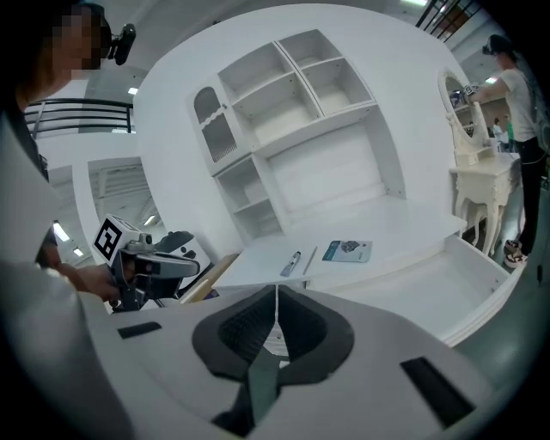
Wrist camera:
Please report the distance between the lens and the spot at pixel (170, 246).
About 851 mm.

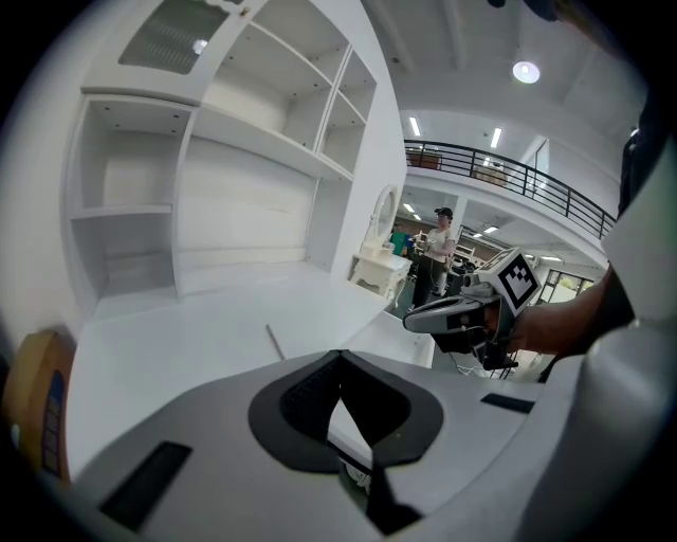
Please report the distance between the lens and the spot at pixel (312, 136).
About 493 mm.

